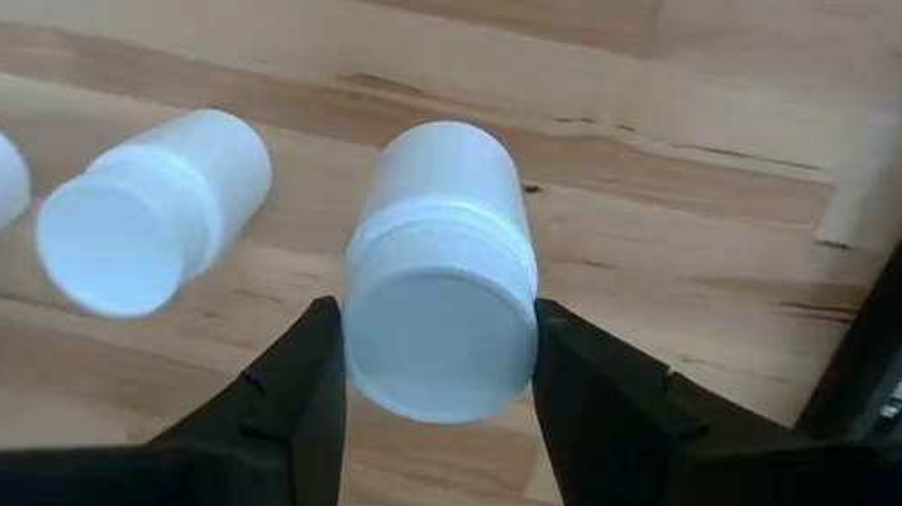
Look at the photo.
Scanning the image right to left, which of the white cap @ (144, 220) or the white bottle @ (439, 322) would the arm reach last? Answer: The white cap.
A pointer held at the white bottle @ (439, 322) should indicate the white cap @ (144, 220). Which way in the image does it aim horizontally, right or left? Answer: Left.
